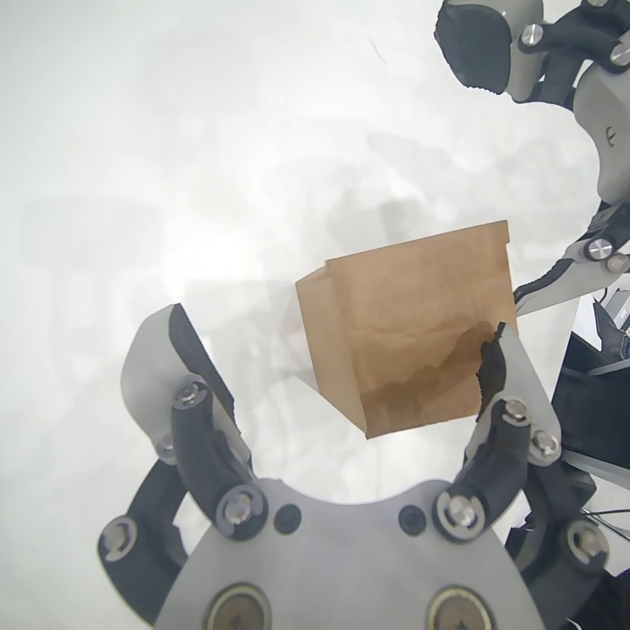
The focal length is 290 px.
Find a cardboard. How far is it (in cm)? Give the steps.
Position in the image: (398, 321)
Endpoints: (398, 244), (439, 422)
Span in pixels = sqrt((439 - 398)^2 + (422 - 244)^2) = 183 px
Actual span ≈ 8.1 cm
Distance from the camera = focal length * actual span / span in pixels = 290 * 8.1 / 183 = 12.8 cm
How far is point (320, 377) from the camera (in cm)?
18.7
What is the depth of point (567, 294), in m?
0.125
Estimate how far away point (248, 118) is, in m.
0.187
